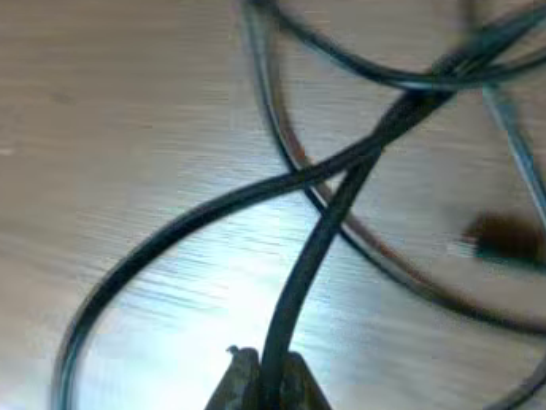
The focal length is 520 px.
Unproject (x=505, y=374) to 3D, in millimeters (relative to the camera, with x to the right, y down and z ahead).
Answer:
(75, 55, 167)

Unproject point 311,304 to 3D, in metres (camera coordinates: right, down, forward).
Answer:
(0.015, 0.038, 0.201)

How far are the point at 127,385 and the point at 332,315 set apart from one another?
0.190 metres

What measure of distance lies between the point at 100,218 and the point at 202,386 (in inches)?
4.15

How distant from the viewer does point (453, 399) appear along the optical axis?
0.607ft

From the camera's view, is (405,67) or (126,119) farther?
(126,119)

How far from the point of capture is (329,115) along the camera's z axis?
15.6cm

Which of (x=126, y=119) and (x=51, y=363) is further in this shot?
(x=51, y=363)

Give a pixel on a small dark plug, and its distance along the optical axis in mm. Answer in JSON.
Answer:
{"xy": [505, 239], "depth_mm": 145}

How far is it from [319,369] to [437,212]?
0.320 ft

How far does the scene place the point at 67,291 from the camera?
312 mm

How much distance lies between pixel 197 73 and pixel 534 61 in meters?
0.105

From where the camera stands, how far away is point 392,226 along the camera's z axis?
163mm

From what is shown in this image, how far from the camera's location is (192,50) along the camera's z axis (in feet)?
0.565

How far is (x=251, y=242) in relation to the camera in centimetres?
20.3

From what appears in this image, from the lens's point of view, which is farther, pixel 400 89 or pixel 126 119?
pixel 126 119

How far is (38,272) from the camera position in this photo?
0.322m

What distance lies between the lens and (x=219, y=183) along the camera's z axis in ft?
0.643
